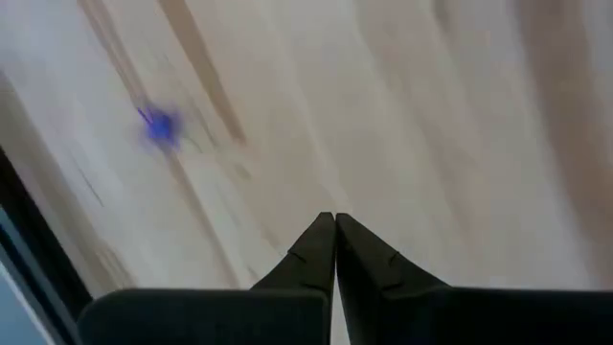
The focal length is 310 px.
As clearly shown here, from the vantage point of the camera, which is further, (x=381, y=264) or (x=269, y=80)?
(x=269, y=80)

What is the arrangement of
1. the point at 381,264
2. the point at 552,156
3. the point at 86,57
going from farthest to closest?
the point at 552,156 > the point at 86,57 > the point at 381,264

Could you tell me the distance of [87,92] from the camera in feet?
0.60

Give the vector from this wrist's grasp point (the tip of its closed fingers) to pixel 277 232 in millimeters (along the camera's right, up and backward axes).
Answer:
(-31, -18, -94)

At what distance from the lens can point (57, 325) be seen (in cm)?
19.3

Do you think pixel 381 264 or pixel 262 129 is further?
pixel 262 129

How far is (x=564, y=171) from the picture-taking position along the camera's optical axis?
7.92 inches

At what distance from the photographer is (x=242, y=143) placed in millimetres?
192

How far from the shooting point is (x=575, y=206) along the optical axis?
0.676ft

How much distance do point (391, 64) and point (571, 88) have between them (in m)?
0.12

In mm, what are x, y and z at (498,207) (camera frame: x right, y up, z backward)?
(126, -21, -205)

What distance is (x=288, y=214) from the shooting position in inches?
7.92

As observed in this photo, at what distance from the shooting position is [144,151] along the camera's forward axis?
19.0 cm

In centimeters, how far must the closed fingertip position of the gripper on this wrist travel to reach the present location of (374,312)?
4.8

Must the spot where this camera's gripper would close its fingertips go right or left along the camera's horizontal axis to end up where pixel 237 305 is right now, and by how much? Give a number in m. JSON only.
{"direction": "left", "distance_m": 0.018}

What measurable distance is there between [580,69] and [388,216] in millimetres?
148

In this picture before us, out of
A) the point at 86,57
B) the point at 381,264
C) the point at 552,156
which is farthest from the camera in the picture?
the point at 552,156

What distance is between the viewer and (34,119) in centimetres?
18.4

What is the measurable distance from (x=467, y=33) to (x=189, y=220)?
8.16 inches

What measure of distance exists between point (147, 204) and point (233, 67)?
10.2 centimetres

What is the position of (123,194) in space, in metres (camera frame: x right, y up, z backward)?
(-0.117, -0.012, -0.195)

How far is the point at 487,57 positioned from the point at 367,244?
0.17 m

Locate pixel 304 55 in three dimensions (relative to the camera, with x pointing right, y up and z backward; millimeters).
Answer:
(-3, 71, -183)

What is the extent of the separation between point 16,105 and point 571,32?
335 millimetres

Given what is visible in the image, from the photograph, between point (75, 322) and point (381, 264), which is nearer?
point (381, 264)

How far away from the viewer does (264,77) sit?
0.18 meters

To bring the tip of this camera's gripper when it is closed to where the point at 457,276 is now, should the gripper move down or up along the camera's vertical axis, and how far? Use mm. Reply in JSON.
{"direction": "down", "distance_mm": 51}
